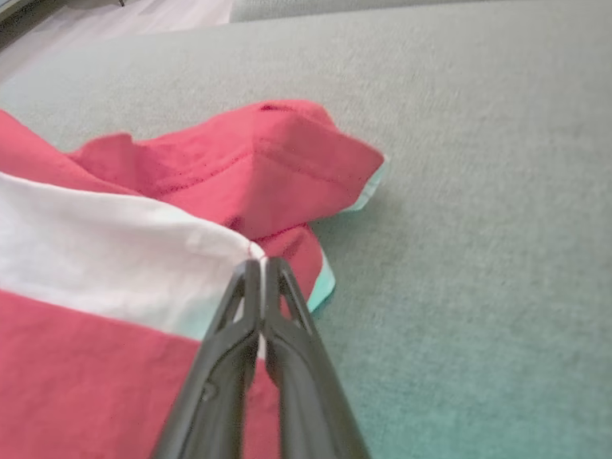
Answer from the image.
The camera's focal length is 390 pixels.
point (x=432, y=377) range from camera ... 12.9 cm
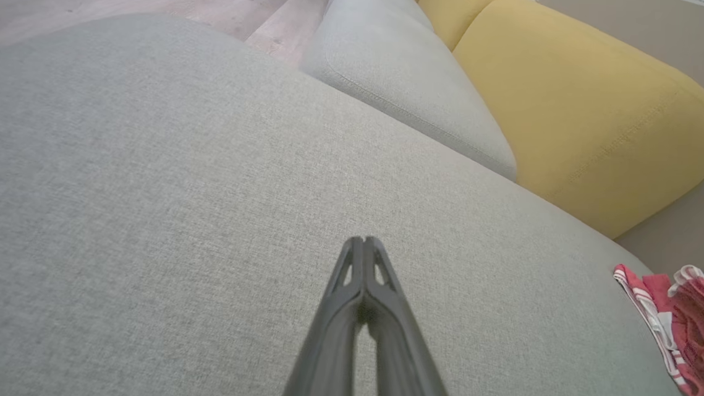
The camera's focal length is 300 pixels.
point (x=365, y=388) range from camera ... 16.8 cm
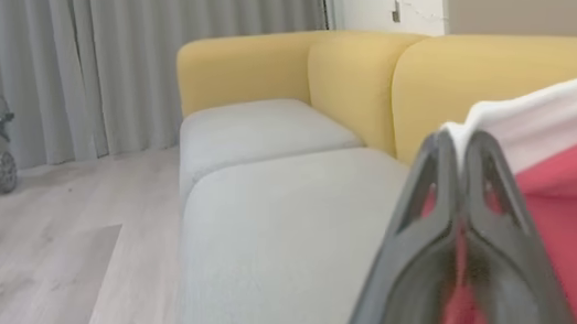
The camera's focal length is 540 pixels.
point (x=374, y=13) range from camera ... 267.9 cm
